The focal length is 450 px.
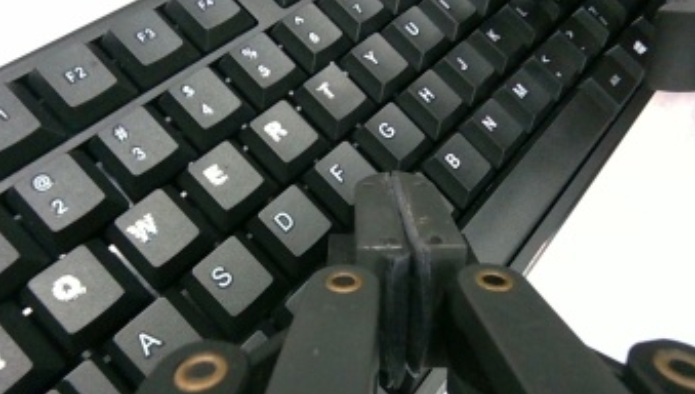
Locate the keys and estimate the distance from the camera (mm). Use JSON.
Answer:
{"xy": [208, 99], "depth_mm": 107}

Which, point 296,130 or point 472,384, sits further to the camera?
point 296,130

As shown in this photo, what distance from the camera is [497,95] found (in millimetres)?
134

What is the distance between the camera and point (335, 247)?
8.7cm

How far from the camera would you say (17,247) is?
0.290 feet

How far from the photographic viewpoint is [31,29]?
4.96 inches

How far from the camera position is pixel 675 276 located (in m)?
0.154

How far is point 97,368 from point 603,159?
0.152 meters

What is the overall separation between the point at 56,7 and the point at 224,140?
0.074m

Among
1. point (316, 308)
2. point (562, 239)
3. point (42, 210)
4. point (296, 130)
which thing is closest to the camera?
point (316, 308)

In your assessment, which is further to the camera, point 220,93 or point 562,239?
point 562,239

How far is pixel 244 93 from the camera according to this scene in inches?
4.52

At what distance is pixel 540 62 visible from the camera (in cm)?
14.4

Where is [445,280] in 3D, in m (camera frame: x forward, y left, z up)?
(0.074, -0.016, -0.014)

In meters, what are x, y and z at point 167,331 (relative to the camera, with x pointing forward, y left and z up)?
(0.090, 0.036, -0.027)

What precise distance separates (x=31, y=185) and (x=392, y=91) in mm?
90

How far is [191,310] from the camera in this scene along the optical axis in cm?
9.5

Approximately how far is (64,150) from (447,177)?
0.304ft
